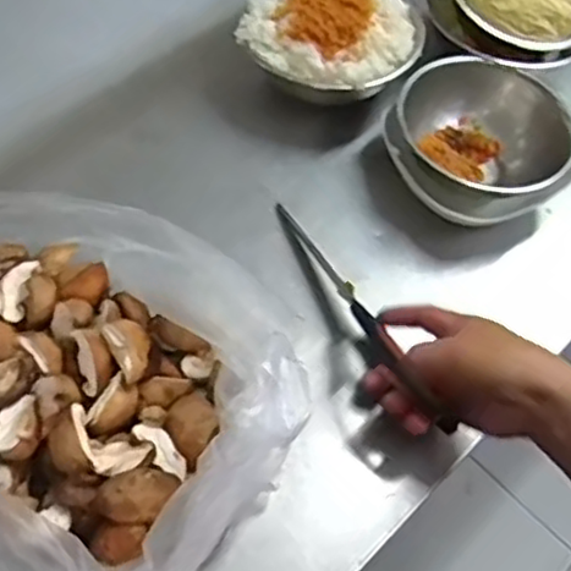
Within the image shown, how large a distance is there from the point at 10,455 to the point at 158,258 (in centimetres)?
17.3

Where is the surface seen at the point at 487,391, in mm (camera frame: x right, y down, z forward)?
(132, 69, 542)

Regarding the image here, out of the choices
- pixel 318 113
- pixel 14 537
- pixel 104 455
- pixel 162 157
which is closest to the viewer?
pixel 14 537

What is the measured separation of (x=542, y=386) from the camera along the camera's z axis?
1.704 feet

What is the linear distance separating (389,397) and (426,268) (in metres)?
0.18

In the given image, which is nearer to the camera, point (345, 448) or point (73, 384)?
point (73, 384)

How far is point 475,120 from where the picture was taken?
2.477 feet

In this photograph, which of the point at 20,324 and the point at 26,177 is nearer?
the point at 20,324

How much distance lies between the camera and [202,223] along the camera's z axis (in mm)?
731

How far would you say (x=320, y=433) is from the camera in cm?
60.2

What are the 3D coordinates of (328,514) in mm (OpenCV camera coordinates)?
(29, 159, 580)

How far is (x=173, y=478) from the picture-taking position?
0.53 metres

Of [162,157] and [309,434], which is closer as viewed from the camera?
[309,434]

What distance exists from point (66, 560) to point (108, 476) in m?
0.06

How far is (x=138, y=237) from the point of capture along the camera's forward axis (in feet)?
1.91

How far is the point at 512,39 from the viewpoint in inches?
29.16

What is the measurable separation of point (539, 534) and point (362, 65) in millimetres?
1009

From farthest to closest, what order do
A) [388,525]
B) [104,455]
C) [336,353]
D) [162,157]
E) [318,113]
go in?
[318,113], [162,157], [336,353], [388,525], [104,455]

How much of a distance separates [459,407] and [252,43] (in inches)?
14.79

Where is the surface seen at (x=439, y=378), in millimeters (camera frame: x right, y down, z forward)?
(103, 61, 552)

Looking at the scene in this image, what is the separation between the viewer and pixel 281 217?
708mm

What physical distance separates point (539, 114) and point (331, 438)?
366 millimetres

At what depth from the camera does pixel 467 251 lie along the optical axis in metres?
0.78
